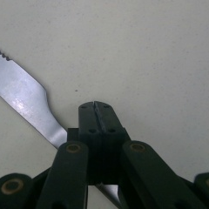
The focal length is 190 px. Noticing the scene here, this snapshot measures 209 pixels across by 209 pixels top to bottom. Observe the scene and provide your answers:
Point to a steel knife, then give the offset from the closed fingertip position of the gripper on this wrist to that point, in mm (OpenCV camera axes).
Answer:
(4,80), offset (-55, -22, -4)

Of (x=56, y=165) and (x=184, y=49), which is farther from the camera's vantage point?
(x=184, y=49)

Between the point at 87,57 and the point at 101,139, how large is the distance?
60mm

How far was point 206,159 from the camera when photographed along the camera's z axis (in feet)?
0.412

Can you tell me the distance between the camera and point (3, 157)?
109 mm

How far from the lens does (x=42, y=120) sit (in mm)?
112

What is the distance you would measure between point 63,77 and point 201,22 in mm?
92

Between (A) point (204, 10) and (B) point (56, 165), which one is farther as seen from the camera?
(A) point (204, 10)

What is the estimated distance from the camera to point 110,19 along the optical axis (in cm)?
12.0

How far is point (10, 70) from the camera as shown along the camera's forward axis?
11.0 cm

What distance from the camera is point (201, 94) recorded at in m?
0.126

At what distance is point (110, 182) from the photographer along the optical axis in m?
0.079

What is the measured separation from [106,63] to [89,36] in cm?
2.0

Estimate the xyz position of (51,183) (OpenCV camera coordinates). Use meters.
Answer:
(-0.015, 0.023, 0.053)

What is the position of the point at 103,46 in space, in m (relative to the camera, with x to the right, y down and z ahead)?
(-0.001, -0.036, 0.119)

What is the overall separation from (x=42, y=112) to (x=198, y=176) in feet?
0.281

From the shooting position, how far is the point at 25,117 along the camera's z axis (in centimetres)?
11.1
